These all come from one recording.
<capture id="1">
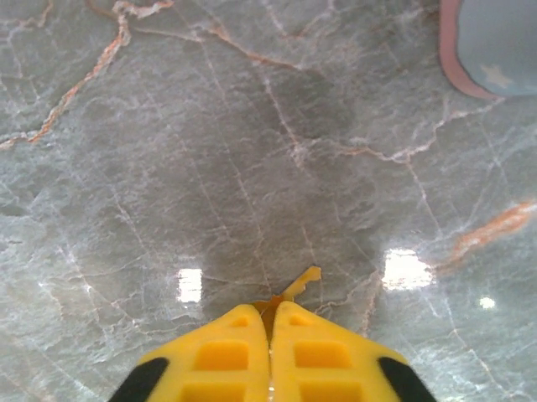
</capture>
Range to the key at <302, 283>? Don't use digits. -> Nine centimetres
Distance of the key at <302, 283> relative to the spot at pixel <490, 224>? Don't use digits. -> Five centimetres
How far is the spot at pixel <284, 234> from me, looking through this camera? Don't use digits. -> Nine centimetres
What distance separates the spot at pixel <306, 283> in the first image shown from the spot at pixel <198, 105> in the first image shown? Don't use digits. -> Six centimetres
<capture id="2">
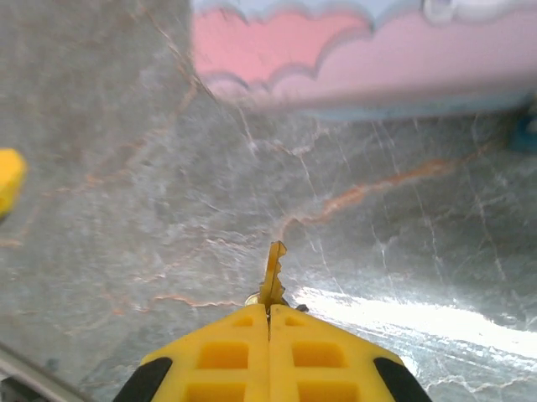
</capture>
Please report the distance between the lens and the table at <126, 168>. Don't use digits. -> Twenty-two centimetres
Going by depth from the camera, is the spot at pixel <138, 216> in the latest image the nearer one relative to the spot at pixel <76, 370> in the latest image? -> Yes
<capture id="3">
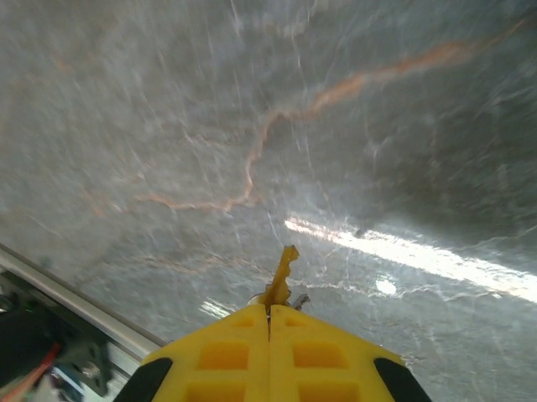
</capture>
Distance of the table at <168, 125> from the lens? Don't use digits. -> Eighteen centimetres
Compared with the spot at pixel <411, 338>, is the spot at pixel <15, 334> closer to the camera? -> No
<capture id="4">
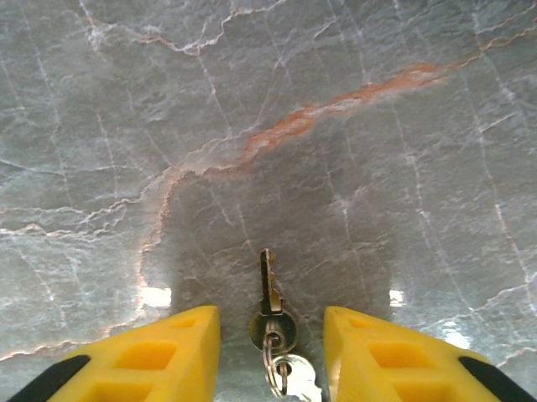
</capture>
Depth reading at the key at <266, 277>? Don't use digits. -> Nine centimetres
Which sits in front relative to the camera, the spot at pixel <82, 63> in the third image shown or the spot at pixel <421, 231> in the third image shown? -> The spot at pixel <421, 231> in the third image shown
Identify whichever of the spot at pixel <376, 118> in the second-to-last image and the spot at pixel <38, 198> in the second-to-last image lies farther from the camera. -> The spot at pixel <38, 198> in the second-to-last image
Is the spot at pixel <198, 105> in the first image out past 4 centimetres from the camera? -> Yes
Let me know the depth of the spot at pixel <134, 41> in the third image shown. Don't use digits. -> Eighteen centimetres
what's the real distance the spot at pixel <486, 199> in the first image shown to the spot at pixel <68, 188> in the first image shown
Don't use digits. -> Eleven centimetres
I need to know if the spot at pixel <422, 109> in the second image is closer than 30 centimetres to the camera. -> Yes
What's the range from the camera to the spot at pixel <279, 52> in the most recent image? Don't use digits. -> Eight centimetres
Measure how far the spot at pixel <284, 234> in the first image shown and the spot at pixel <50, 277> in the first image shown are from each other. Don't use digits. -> Seven centimetres
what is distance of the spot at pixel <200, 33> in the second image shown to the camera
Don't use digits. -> Eight centimetres
